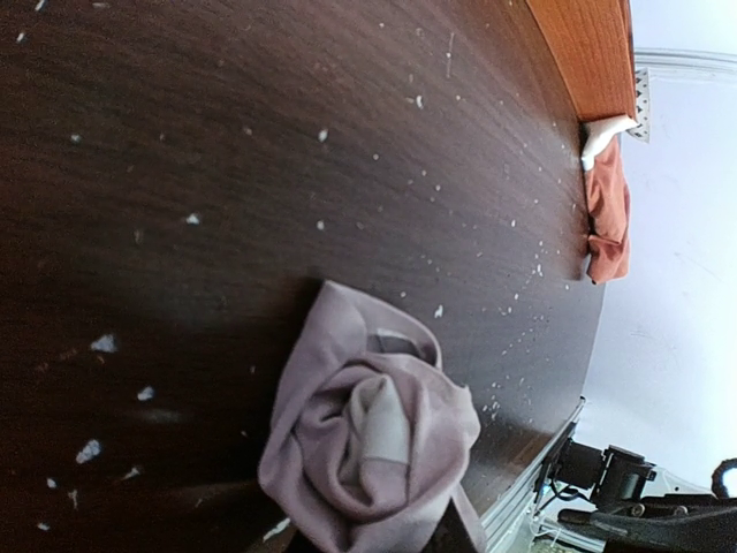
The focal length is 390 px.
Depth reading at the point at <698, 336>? 55 centimetres
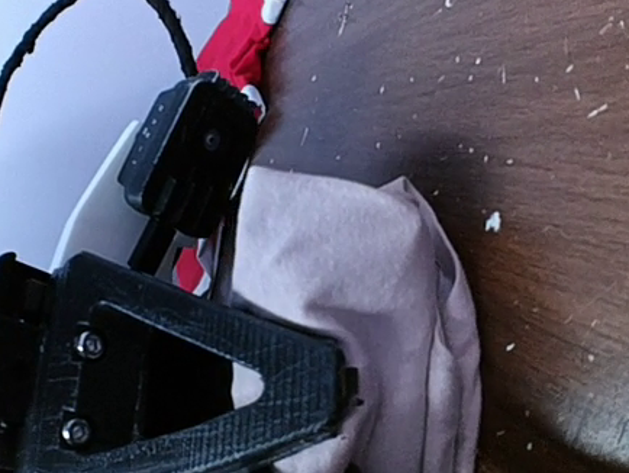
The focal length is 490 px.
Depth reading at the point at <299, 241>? 10 centimetres
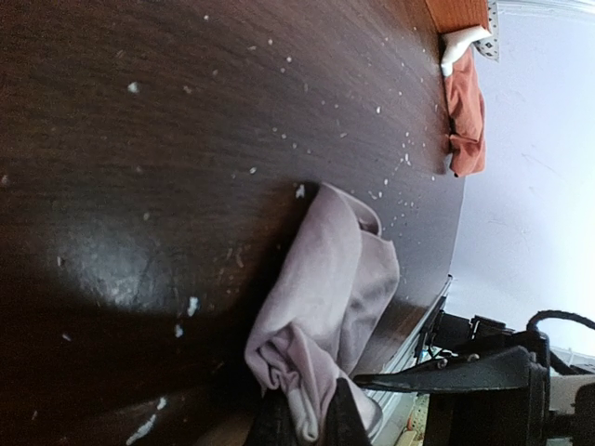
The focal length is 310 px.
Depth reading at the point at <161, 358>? 7 centimetres
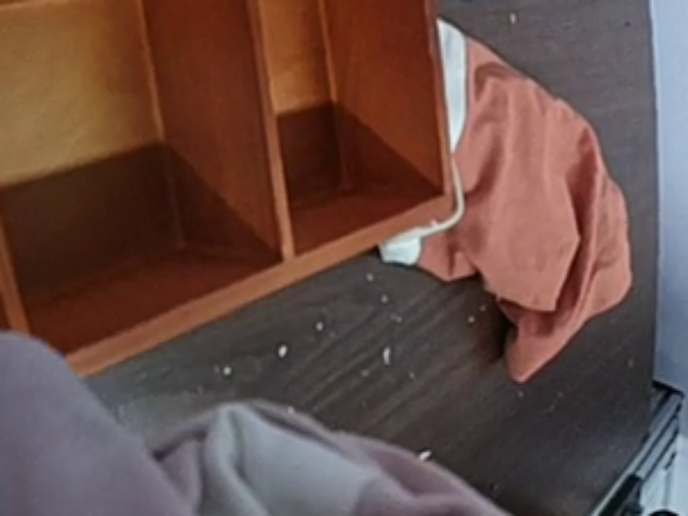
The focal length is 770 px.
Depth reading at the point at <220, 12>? 20 centimetres
